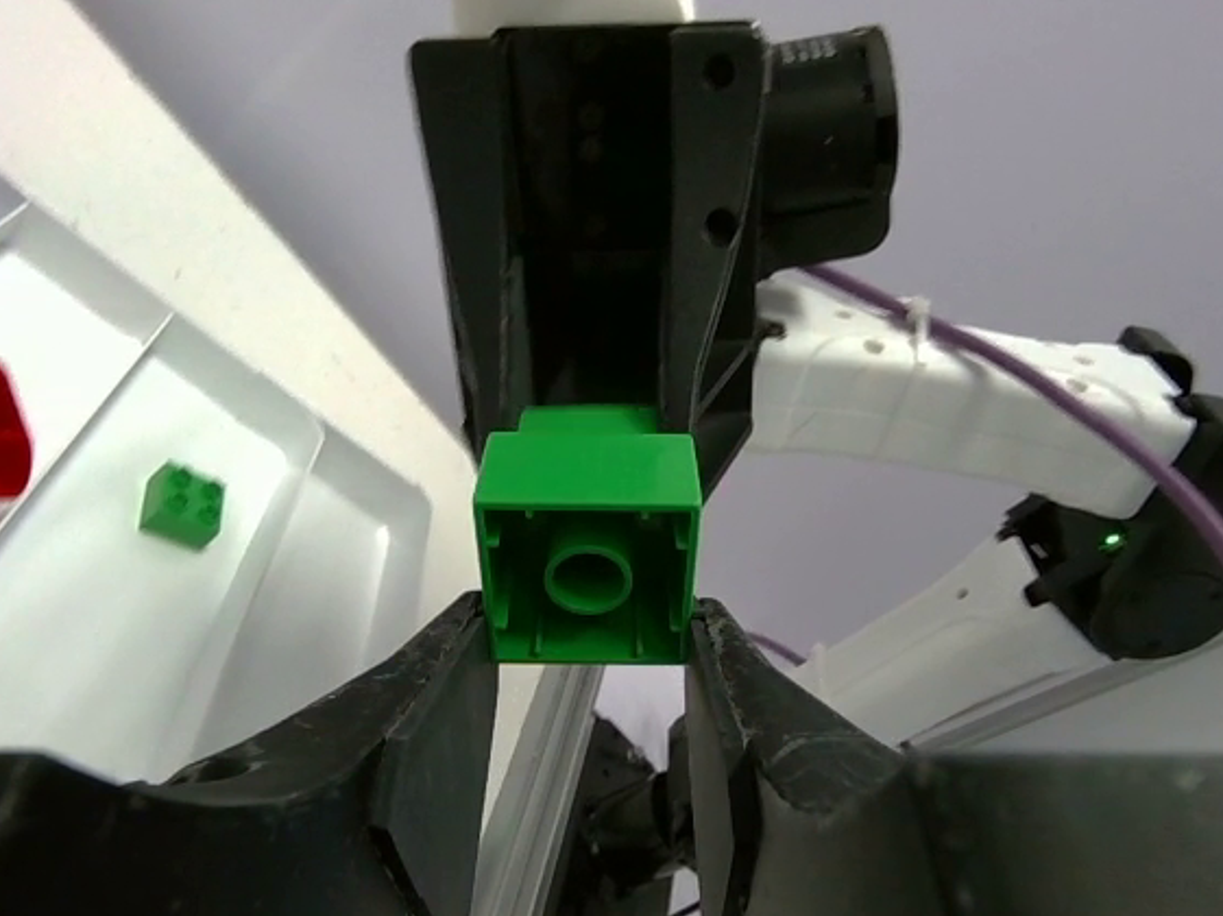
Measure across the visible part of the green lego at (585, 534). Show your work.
Physical size: about 3.1 cm
Edge pixels: (477, 533), (695, 536)
Size in pixels = sqrt((695 - 477)^2 + (536 - 533)^2) = 218 px
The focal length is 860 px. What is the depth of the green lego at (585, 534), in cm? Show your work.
Depth = focal length * physical size / size in pixels = 860 * 3.1 / 218 = 12.2 cm
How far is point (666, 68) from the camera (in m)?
0.20
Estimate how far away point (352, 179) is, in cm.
67.6
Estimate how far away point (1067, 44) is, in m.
0.56
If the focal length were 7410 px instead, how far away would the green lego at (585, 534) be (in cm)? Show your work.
Depth = focal length * physical size / size in pixels = 7410 * 3.1 / 218 = 105.4 cm
